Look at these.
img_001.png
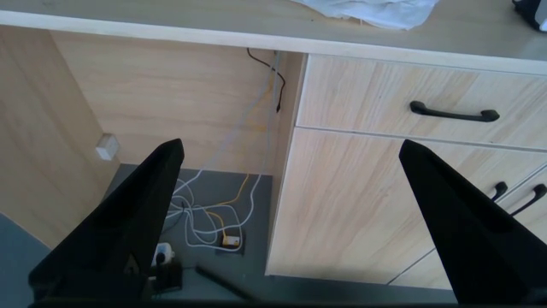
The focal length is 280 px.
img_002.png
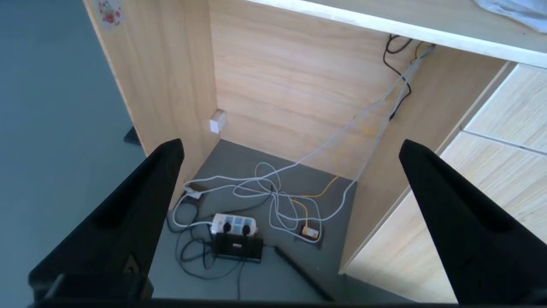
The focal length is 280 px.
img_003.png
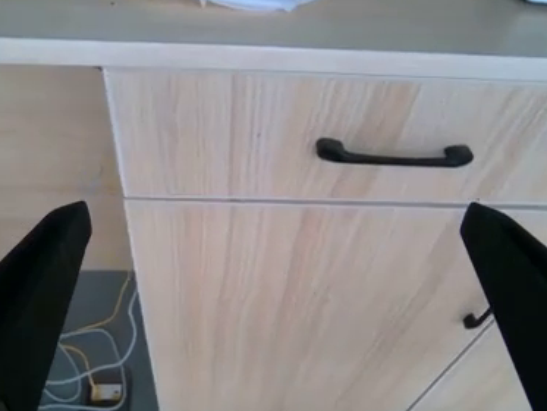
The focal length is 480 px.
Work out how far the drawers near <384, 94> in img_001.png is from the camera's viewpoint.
about 40.3 centimeters
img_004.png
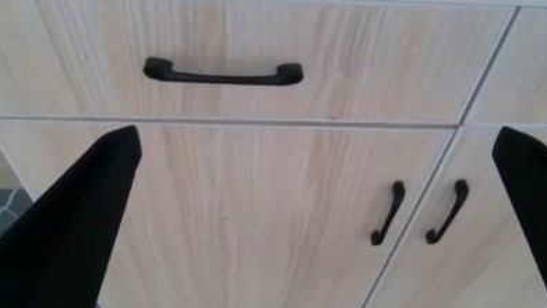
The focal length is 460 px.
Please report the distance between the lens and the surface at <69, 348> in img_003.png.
about 110.5 centimeters
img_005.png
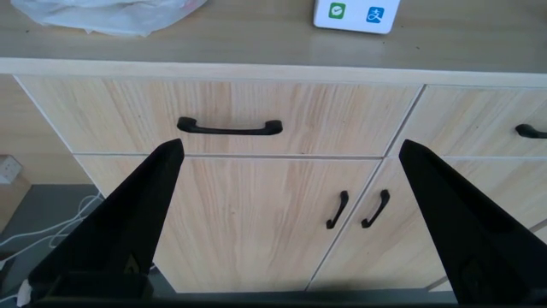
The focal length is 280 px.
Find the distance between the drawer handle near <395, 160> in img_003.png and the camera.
about 39.5 centimeters
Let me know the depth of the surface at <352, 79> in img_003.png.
about 35.8 centimeters
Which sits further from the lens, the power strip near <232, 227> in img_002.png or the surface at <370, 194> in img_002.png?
the power strip near <232, 227> in img_002.png
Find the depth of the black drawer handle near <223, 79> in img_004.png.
about 37.7 centimeters
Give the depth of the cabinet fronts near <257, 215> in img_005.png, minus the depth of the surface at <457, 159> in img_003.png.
14.0 centimeters
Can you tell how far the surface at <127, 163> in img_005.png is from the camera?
about 41.3 centimeters
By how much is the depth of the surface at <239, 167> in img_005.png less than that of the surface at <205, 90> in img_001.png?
54.3 centimeters
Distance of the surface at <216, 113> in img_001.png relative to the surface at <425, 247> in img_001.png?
about 79.0 centimeters
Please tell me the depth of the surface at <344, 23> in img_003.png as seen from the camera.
about 36.4 centimeters
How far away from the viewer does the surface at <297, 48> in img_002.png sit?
about 96.7 centimeters
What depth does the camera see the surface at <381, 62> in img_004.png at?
about 38.5 centimeters
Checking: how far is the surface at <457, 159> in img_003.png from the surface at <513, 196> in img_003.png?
about 9.6 centimeters
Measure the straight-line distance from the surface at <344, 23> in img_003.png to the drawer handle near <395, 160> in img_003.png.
about 11.0 centimeters
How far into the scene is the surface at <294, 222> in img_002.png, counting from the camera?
about 119.6 centimeters
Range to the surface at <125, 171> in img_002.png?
about 128.2 centimeters
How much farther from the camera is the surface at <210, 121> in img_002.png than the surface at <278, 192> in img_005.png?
76.0 centimeters
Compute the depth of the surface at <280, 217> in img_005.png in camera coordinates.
about 55.5 centimeters
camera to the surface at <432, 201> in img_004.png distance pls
about 54.1 centimeters
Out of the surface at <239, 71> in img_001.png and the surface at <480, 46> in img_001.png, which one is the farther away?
the surface at <239, 71> in img_001.png
